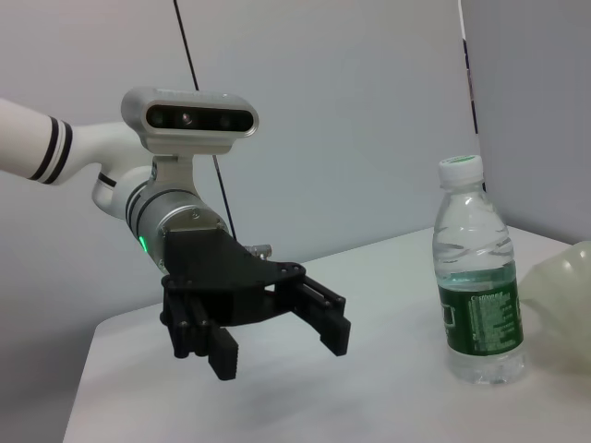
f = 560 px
**Before I pick it up, is the bottle wider than 30 millimeters?
[1] Yes
[2] No**
1

**length the bottle please
[1] 418 millimeters
[2] 114 millimeters
[3] 175 millimeters
[4] 271 millimeters**
3

**How far is the bottle from where the picture was taken?
[1] 798 millimeters
[2] 414 millimeters**
2

